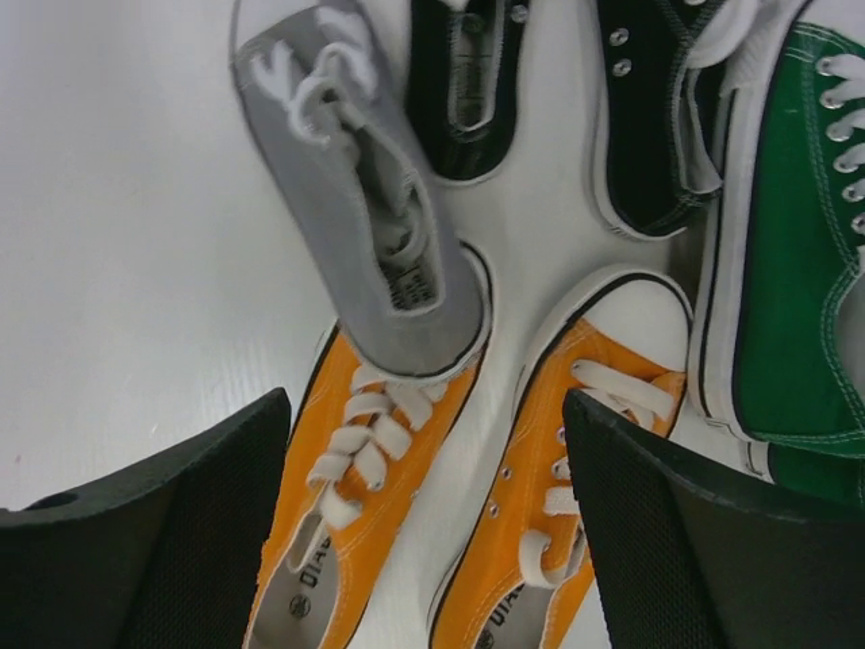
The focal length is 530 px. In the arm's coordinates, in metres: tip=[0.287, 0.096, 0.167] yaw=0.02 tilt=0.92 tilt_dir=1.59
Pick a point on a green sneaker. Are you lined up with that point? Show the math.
Green sneaker: pixel (776, 358)
Going straight down, the gripper lands at: (424, 384)
Error right in the picture ≈ 0.164 m
Error up in the picture ≈ 0.010 m
Picture right, in the arm's axes = (cos(yaw), sin(yaw)) = (cos(0.02), sin(0.02)) = (1.000, 0.020)
Picture up, in the arm's axes = (-sin(yaw), cos(yaw)) = (-0.020, 1.000)
Move = error right · picture right + error up · picture up = 0.164 · (1.000, 0.020) + 0.010 · (-0.020, 1.000) = (0.164, 0.013) m
Target = tip + move = (0.287, 0.096) + (0.164, 0.013) = (0.451, 0.109) m
Length of the move = √(0.164² + 0.013²) = 0.165 m
Lined up (within 0.02 m)? 0.165 ≥ 0.02, so no
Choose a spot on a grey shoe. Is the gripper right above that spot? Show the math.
Grey shoe: pixel (329, 125)
Going straight down, the gripper lands at: (424, 384)
Error right in the picture ≈ -0.039 m
Error up in the picture ≈ 0.107 m
Picture right, in the arm's axes = (cos(yaw), sin(yaw)) = (cos(0.02), sin(0.02)) = (1.000, 0.020)
Picture up, in the arm's axes = (-sin(yaw), cos(yaw)) = (-0.020, 1.000)
Move = error right · picture right + error up · picture up = -0.039 · (1.000, 0.020) + 0.107 · (-0.020, 1.000) = (-0.041, 0.106) m
Target = tip + move = (0.287, 0.096) + (-0.041, 0.106) = (0.246, 0.202) m
Length of the move = √((-0.041)² + 0.106²) = 0.114 m
Lined up (within 0.02 m)? 0.114 ≥ 0.02, so no
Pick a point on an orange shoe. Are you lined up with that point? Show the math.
Orange shoe: pixel (614, 338)
Going straight down, the gripper lands at: (424, 384)
Error right in the picture ≈ 0.094 m
Error up in the picture ≈ 0.020 m
Picture right, in the arm's axes = (cos(yaw), sin(yaw)) = (cos(0.02), sin(0.02)) = (1.000, 0.020)
Picture up, in the arm's axes = (-sin(yaw), cos(yaw)) = (-0.020, 1.000)
Move = error right · picture right + error up · picture up = 0.094 · (1.000, 0.020) + 0.020 · (-0.020, 1.000) = (0.094, 0.022) m
Target = tip + move = (0.287, 0.096) + (0.094, 0.022) = (0.381, 0.118) m
Length of the move = √(0.094² + 0.022²) = 0.097 m
Lined up (within 0.02 m)? 0.097 ≥ 0.02, so no
